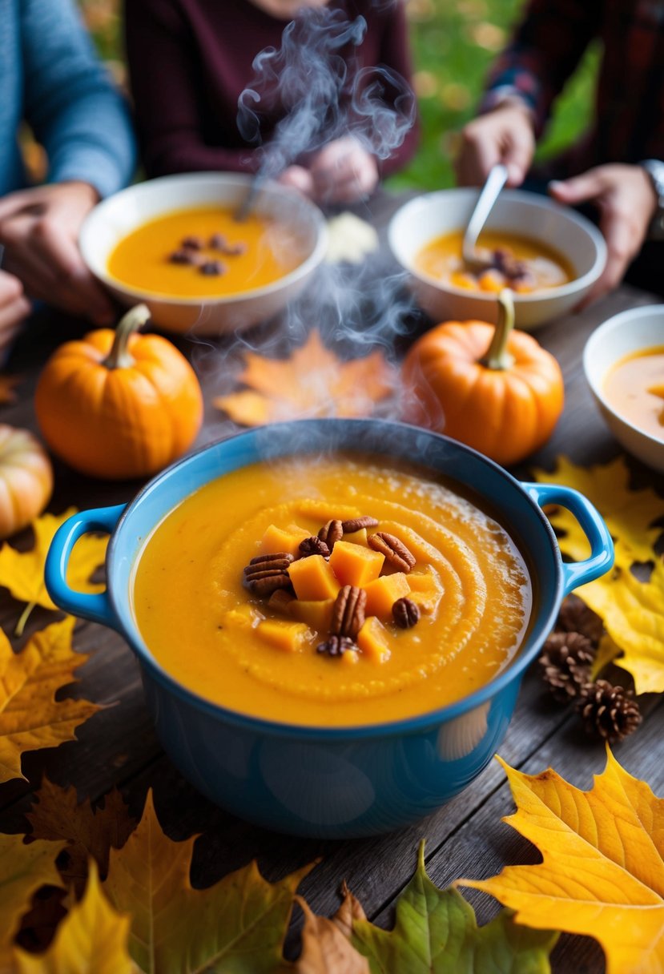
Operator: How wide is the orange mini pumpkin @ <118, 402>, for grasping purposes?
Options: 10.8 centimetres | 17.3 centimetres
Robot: 10.8 centimetres
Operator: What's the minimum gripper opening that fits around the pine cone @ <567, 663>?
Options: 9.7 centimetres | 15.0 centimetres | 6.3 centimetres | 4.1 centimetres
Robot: 4.1 centimetres
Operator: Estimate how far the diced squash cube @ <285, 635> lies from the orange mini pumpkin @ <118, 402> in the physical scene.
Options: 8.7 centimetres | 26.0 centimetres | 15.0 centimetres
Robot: 26.0 centimetres
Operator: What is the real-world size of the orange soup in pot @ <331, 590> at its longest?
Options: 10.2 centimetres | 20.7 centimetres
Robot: 20.7 centimetres
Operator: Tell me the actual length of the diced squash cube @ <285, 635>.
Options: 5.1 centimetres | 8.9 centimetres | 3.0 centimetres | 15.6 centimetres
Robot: 3.0 centimetres
